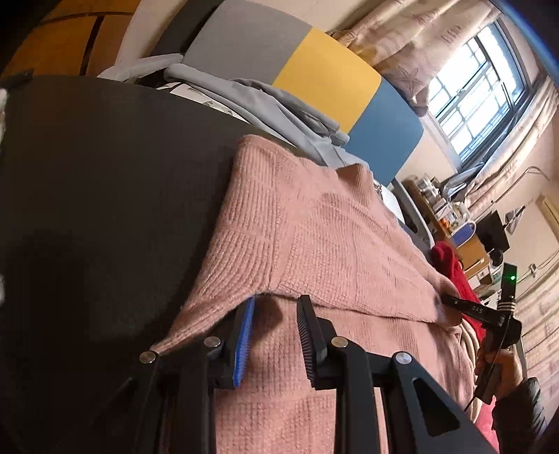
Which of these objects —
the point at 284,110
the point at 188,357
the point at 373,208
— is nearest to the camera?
the point at 188,357

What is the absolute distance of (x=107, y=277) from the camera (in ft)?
0.314

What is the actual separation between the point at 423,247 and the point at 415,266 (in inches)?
10.90

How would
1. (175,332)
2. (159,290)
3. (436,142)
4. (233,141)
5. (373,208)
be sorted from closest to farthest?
(175,332) < (159,290) < (233,141) < (373,208) < (436,142)

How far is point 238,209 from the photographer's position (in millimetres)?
146

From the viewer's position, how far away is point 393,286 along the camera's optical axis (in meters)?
0.209

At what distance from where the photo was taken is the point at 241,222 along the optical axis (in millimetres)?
141

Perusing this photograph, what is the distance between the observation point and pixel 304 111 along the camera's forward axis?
635 mm

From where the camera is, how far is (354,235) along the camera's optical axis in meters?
0.213

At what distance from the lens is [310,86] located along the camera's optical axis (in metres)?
0.650

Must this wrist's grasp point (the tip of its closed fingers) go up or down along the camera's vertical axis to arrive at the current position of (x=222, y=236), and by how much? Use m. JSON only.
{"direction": "up", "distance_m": 0.039}

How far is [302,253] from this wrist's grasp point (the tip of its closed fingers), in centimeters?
4.2

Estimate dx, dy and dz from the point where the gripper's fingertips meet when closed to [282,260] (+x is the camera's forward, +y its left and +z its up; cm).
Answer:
(0.8, -0.5, 2.4)

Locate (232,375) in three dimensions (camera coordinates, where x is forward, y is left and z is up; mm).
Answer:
(63, 14, -46)

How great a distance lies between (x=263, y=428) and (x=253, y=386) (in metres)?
0.025

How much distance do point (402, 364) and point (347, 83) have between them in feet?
3.065

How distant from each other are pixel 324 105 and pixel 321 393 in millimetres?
884

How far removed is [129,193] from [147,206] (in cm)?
1.9

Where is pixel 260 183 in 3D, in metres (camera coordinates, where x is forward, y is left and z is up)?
(0.172, 0.012, 0.049)

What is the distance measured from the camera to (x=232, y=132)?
0.881ft

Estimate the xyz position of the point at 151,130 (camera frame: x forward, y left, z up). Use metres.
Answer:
(0.184, 0.136, 0.124)

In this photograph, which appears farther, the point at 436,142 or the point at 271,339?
the point at 436,142

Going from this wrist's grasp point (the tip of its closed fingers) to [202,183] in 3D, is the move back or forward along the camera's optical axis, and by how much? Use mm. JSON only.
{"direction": "forward", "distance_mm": 50}

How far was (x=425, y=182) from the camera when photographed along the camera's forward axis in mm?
1161

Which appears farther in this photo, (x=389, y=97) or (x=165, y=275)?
(x=389, y=97)

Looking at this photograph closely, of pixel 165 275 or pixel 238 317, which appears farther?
pixel 165 275

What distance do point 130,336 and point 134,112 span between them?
25.2 centimetres
